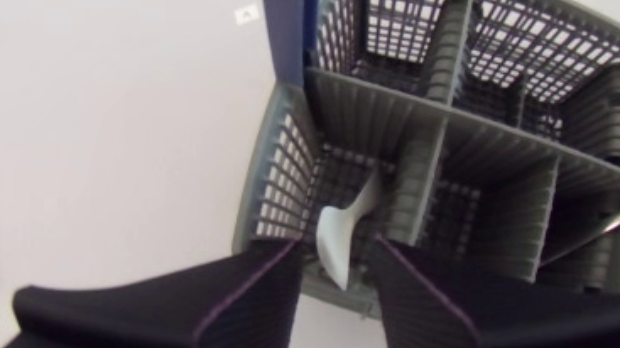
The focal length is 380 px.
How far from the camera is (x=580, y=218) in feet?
0.53

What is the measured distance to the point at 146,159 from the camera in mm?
265

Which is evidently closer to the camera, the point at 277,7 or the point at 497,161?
the point at 277,7

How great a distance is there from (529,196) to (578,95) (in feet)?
0.33

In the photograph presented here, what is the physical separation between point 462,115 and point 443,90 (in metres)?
0.02

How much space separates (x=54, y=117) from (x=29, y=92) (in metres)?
0.06

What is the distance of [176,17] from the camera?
28.5 centimetres

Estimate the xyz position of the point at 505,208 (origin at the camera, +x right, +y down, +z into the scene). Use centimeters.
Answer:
(9.8, 1.9, 17.5)

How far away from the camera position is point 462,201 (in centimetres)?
23.3

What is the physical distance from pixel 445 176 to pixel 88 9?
34.7 centimetres

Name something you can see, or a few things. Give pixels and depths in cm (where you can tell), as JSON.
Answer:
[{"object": "basket", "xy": [492, 127], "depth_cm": 12.8}, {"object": "white utensil", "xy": [340, 239]}]

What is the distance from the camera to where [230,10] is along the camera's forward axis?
11.05 inches

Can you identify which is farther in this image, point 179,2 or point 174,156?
point 179,2

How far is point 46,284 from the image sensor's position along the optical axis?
25.7 cm

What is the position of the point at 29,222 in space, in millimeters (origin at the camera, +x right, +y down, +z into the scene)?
(-246, 46, 268)

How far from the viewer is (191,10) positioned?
0.28 metres

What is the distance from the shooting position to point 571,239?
15.8 cm

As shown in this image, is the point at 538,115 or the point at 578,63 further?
the point at 538,115
